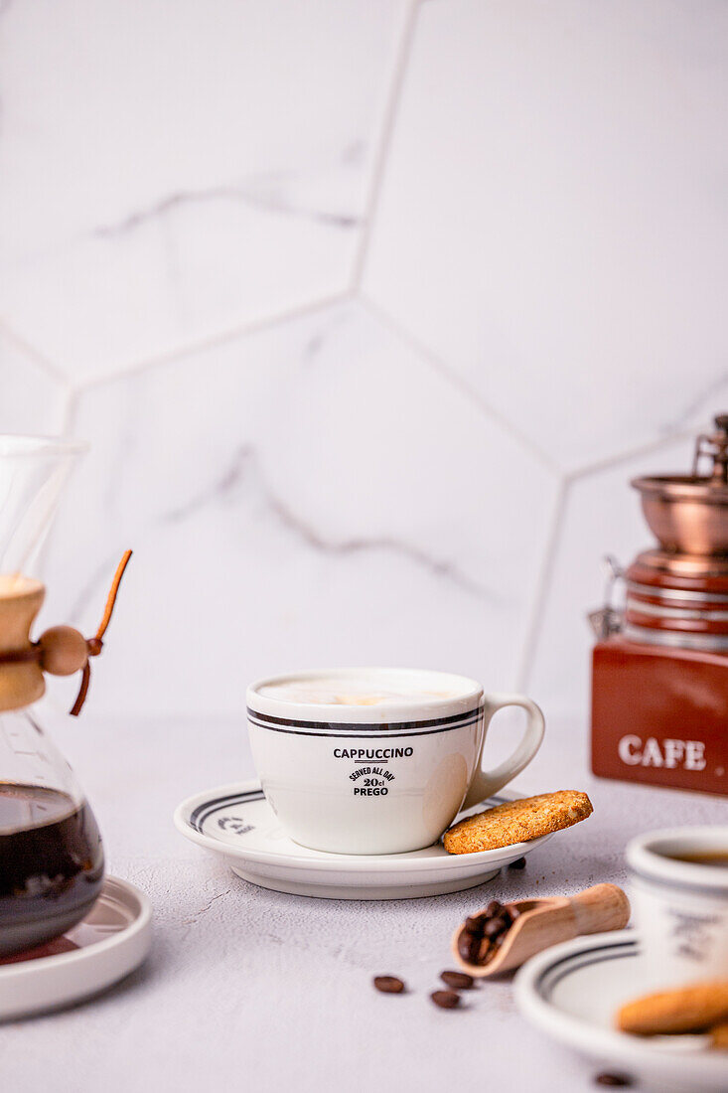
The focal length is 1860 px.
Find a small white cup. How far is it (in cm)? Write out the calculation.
Location: (380, 757)
Endpoints: (258, 773), (542, 738)
Size in pixels = sqrt((542 - 258)^2 + (773 - 738)^2) = 286 px
Real size: about 10.9 cm
Distance = focal length * real size / size in pixels = 1860 * 10.9 / 286 = 70.9 cm
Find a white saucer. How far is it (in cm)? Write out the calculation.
Location: (322, 870)
Endpoints: (177, 828), (541, 844)
Size in pixels = sqrt((541 - 177)^2 + (844 - 828)^2) = 364 px
Real size: about 14.0 cm
Distance = focal length * real size / size in pixels = 1860 * 14.0 / 364 = 71.5 cm
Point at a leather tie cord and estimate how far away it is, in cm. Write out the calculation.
Location: (99, 635)
Endpoints: (73, 716), (128, 549)
Size in pixels = sqrt((128 - 73)^2 + (716 - 549)^2) = 176 px
Real size: about 6.2 cm
Distance = focal length * real size / size in pixels = 1860 * 6.2 / 176 = 65.5 cm
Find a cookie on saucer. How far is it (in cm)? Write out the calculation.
Location: (517, 821)
Endpoints: (443, 843), (590, 801)
Size in pixels = sqrt((590 - 443)^2 + (843 - 801)^2) = 153 px
Real size: about 5.9 cm
Distance = focal length * real size / size in pixels = 1860 * 5.9 / 153 = 71.7 cm
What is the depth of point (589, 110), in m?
1.04
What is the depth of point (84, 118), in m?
1.06
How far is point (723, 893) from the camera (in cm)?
56.7
